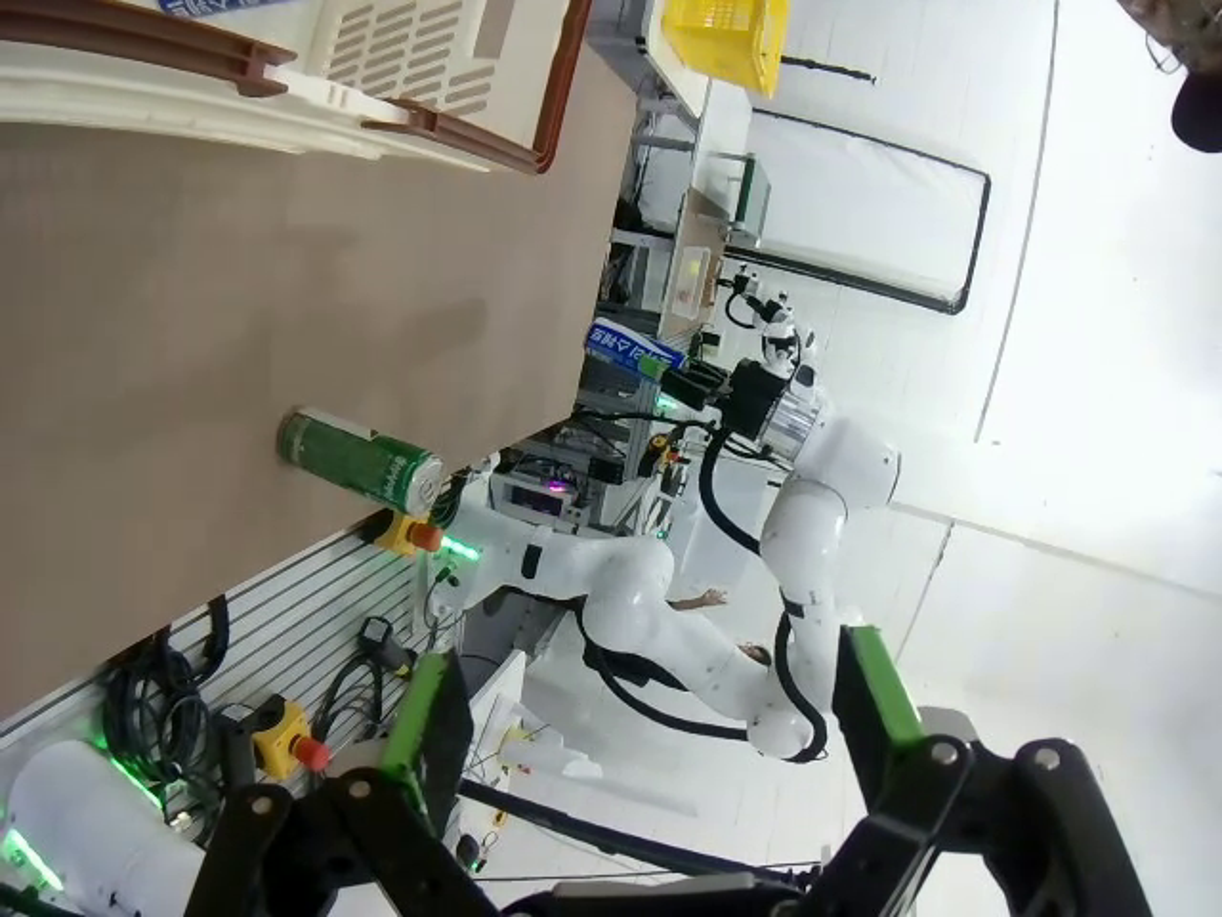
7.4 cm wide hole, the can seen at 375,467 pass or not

Yes.

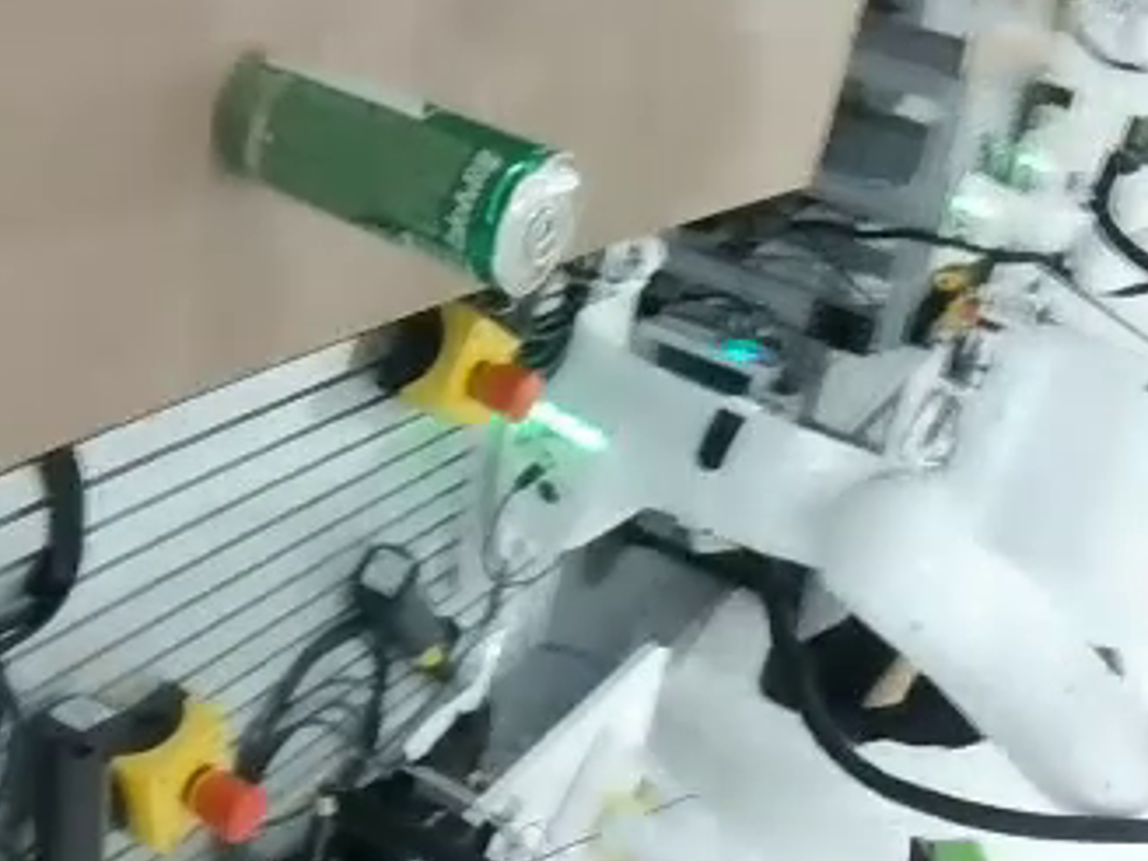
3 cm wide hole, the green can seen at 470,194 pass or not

No.

